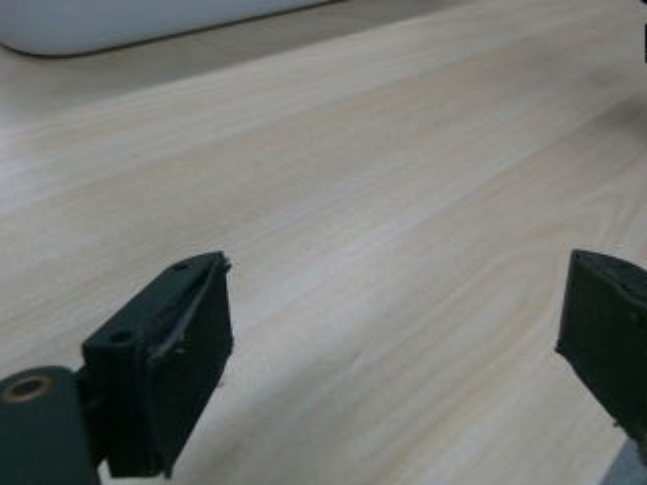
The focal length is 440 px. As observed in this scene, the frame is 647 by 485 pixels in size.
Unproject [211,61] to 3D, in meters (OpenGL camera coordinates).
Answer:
(-0.056, 0.091, -0.226)

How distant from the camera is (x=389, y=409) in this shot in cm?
13.9

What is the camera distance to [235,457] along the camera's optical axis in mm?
125

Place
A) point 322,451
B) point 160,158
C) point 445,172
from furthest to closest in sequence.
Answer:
point 445,172 → point 160,158 → point 322,451

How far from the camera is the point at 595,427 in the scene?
148mm

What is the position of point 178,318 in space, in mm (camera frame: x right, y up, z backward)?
(-24, -13, -77)

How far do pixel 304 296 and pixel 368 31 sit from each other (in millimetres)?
197

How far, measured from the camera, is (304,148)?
0.20 metres

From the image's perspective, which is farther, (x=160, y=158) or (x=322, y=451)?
(x=160, y=158)

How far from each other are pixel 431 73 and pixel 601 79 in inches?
5.82

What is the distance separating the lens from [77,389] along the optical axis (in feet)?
0.21

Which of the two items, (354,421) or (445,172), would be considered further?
(445,172)

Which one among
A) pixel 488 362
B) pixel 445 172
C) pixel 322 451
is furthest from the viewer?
pixel 445 172

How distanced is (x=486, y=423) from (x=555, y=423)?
0.03 metres

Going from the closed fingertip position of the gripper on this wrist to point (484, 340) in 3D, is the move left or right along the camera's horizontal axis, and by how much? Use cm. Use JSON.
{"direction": "right", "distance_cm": 4.1}

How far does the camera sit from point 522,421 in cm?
14.5

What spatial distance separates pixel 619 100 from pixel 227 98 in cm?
27.2

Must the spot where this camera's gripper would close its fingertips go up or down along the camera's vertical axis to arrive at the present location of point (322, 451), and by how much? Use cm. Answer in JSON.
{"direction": "down", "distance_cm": 5.4}

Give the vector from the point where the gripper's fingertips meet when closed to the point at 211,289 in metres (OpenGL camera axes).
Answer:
(-0.041, -0.002, 0.026)

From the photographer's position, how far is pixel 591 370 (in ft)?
0.26

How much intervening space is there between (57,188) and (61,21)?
0.252 feet

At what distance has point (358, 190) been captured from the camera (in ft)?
0.63

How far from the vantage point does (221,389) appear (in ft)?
0.44

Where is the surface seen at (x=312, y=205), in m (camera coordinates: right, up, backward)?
(-0.004, 0.015, -0.183)

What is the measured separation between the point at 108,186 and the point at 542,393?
0.18m

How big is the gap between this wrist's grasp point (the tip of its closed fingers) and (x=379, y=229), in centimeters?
7.1

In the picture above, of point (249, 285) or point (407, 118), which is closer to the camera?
point (249, 285)
